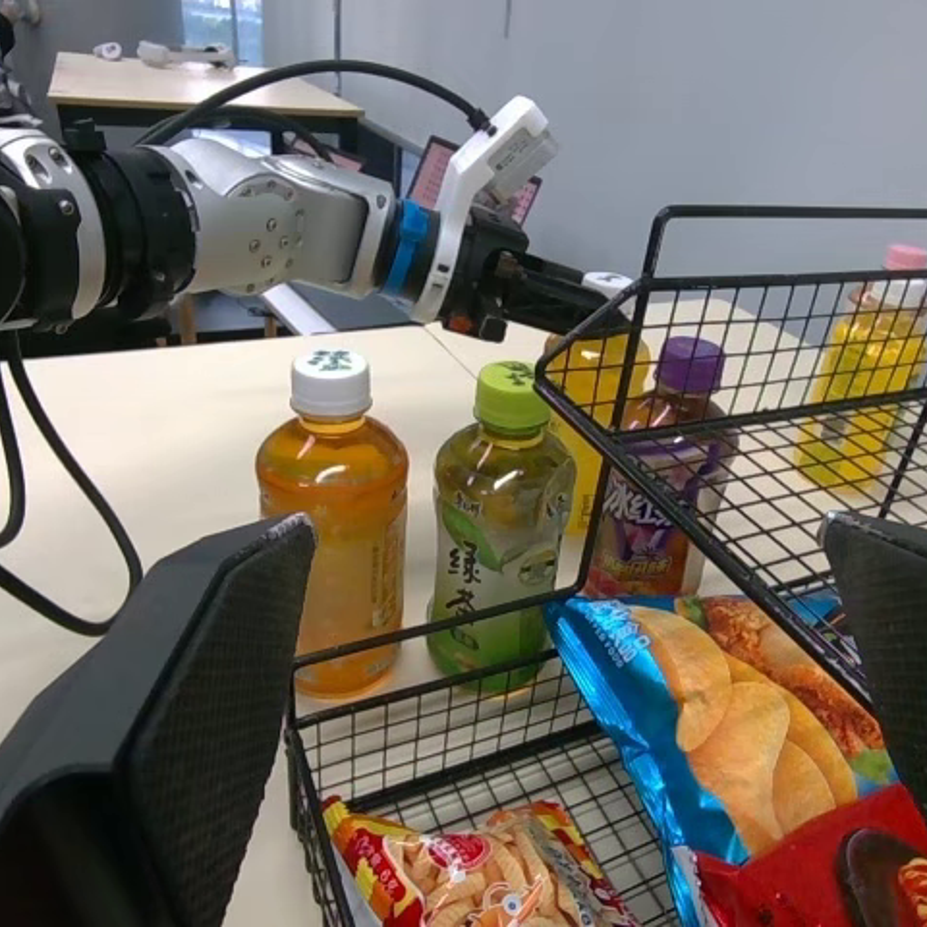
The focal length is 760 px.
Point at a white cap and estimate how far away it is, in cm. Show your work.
Pixel: (329, 377)
Opposite edges: (292, 383), (369, 383)
Span in pixels = 369 - 292 = 77 px
Real span: about 2.8 cm
Distance from the camera = focal length * real span / span in pixels = 760 * 2.8 / 77 = 27.6 cm
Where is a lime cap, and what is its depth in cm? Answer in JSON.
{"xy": [508, 406], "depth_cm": 28.7}
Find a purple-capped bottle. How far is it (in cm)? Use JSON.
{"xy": [642, 555], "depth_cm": 36.2}
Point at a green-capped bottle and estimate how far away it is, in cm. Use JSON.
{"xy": [505, 474], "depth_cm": 29.7}
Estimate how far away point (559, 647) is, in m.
0.291
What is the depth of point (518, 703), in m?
0.344
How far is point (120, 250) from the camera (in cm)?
28.3
